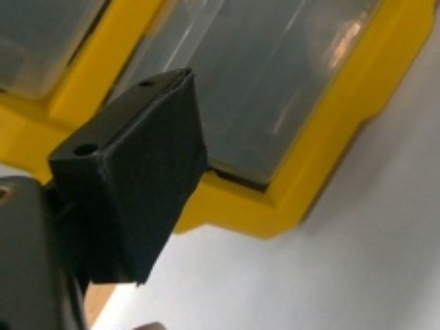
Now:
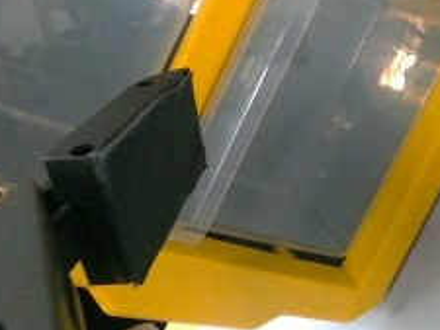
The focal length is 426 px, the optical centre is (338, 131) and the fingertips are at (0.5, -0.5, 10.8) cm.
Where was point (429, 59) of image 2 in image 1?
[354, 16]
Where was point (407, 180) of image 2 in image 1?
[327, 119]
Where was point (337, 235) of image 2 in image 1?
[262, 164]
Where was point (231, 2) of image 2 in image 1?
out of view
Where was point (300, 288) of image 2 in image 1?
[224, 200]
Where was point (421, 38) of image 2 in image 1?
out of view
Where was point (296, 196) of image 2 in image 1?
[222, 125]
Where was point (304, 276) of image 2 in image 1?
[228, 191]
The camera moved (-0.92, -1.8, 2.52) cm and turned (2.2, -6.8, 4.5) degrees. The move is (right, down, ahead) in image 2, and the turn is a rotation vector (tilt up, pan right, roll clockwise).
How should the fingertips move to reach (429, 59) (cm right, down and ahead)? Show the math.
Same point in image 1: (354, 16)
Lens distortion: small
Without the rotation = (354, 16) rotated by (-2.2, 6.8, -4.5) degrees = (396, 29)
Disparity in x = 396 - 429 = -33 px
Pixels from centre = 396 - 338 = 58 px
Depth = (focal length * move right - pixels from centre * move ahead) / disparity = (426 * (-0.92) - 58 * 2.52) / (-33) = (-391.92 - 146.16) / (-33) = -538.08 / (-33) = 16.3 cm
Right of the camera = (x - centre x) * depth / focal length = (429 - 338) * 16.3 / 426 = 3.5 cm
Down from the camera = (y - centre y) * depth / focal length = (59 - 131) * 16.3 / 426 = -2.8 cm
From the fingertips = (right, down, depth) - fingertips = (3.5, -2.8, 16.3) - (0.5, -0.5, 10.8) = (3.0, -2.3, 5.5) cm
Is that point where the fingertips would close? no
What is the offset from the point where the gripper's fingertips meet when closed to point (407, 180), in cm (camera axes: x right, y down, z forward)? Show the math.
Same point in image 1: (327, 119)
Lens distortion: small
Without the rotation = (327, 119) rotated by (-2.2, 6.8, -4.5) degrees = (377, 134)
Disparity in y = 134 - 180 = -46 px
Pixels from centre = 134 - 131 = 3 px
Depth = (focal length * move down - pixels from centre * move ahead) / disparity = (426 * (-1.8) - 3 * 2.52) / (-46) = (-766.8 - 7.56) / (-46) = -774.36 / (-46) = 16.8 cm
Right of the camera = (x - centre x) * depth / focal length = (407 - 338) * 16.8 / 426 = 2.7 cm
Down from the camera = (y - centre y) * depth / focal length = (180 - 131) * 16.8 / 426 = 1.9 cm
From the fingertips = (right, down, depth) - fingertips = (2.7, 1.9, 16.8) - (0.5, -0.5, 10.8) = (2.2, 2.4, 6.0) cm
Is that point where the fingertips would close? no
